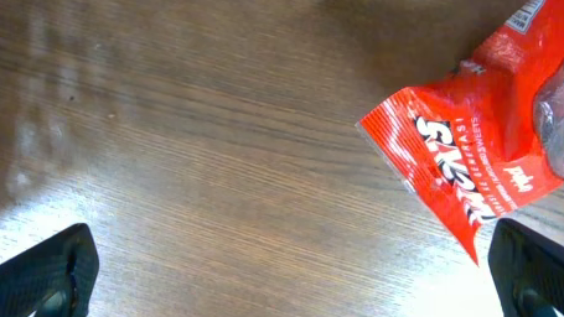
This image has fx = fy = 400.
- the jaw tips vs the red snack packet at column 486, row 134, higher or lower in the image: lower
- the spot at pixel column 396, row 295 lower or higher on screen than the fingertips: lower
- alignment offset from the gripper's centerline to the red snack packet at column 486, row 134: 8.6 centimetres right / 2.0 centimetres down
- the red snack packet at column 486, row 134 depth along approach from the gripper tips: 8.6 centimetres
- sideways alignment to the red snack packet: 8.6 centimetres right
